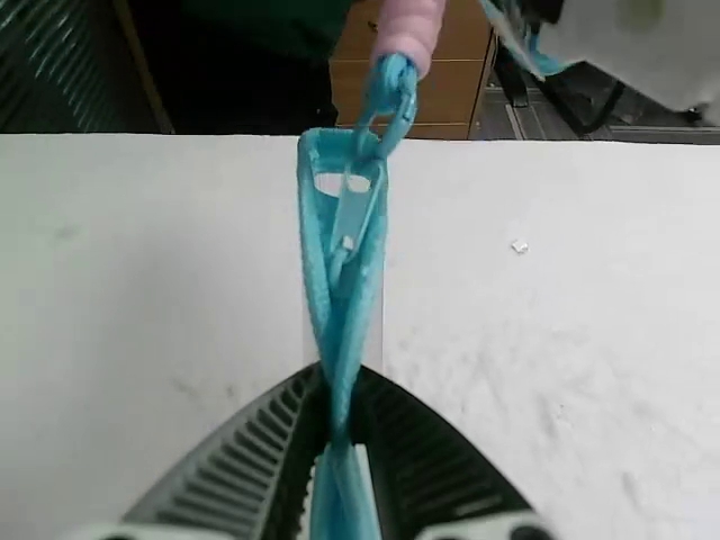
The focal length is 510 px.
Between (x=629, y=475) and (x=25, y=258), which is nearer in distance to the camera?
(x=629, y=475)

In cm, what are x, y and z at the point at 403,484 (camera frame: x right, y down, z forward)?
(0.8, 3.9, 9.3)

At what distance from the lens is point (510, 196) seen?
1.678 feet

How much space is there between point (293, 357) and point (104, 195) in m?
0.257

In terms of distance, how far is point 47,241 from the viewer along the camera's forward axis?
449mm

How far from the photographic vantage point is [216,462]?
0.304 feet

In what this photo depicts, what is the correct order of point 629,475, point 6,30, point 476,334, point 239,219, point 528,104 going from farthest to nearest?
point 528,104
point 6,30
point 239,219
point 476,334
point 629,475

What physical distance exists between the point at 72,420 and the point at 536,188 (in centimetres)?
45.4

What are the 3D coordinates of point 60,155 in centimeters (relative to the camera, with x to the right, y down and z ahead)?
(-30.6, -11.7, 51.8)

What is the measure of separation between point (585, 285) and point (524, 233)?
0.073 metres

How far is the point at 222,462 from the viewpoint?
9.3 centimetres

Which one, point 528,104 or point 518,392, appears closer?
point 518,392

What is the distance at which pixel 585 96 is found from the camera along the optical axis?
2.132 metres

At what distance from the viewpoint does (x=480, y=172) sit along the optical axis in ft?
1.744

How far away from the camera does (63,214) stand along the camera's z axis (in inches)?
18.50

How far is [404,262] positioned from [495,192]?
0.135m

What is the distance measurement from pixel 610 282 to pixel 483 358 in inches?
5.72

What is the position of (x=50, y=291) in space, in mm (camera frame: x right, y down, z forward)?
(-253, 17, 415)

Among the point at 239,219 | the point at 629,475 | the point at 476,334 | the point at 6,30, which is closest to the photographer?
the point at 629,475

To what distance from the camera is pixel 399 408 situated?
0.378 feet

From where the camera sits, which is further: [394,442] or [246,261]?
[246,261]

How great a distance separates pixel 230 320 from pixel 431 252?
186 millimetres

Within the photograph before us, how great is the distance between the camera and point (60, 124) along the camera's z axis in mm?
900
